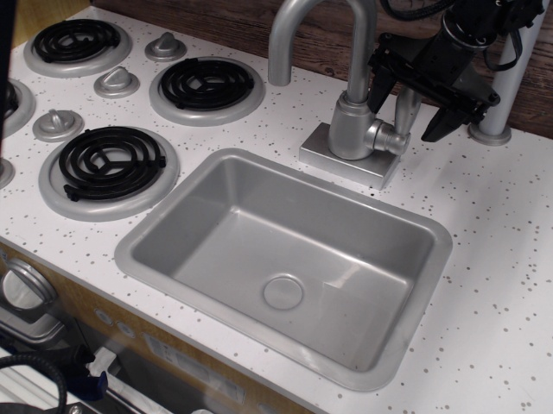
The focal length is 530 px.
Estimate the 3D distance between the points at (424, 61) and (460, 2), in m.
0.052
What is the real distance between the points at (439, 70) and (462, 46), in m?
0.036
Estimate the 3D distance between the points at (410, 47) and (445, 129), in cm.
7.3
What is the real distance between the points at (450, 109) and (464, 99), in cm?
1.2
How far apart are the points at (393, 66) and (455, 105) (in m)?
0.057
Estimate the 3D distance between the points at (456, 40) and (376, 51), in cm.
7.6
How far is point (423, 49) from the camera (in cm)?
40.3
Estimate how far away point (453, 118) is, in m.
0.413
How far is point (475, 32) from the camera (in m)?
0.345
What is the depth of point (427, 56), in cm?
38.4
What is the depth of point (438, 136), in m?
0.437
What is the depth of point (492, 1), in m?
0.326
